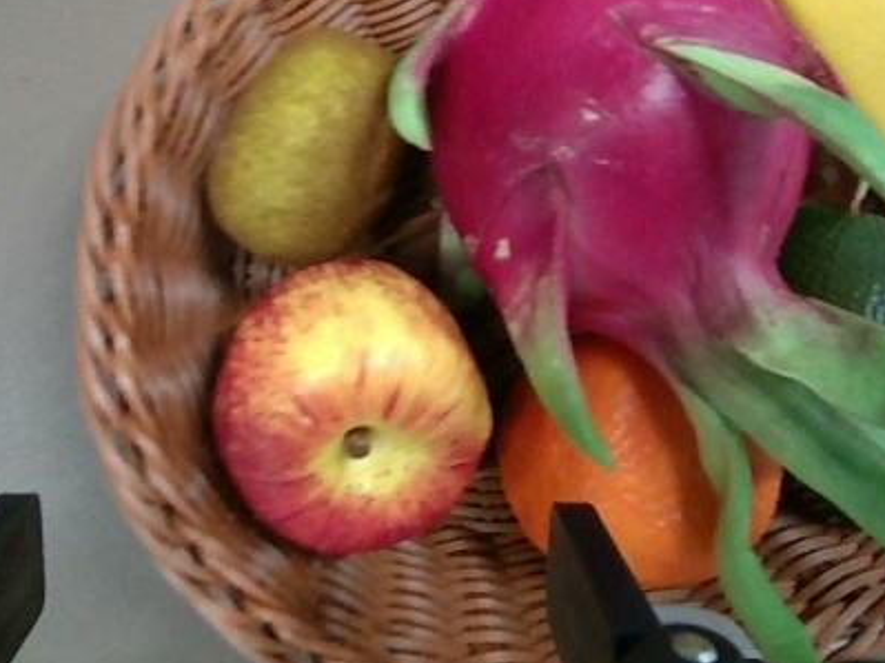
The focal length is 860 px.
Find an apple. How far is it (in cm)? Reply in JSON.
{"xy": [351, 411], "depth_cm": 20.1}
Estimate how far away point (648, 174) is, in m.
0.19
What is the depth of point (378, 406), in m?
0.20
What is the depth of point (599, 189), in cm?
19.2
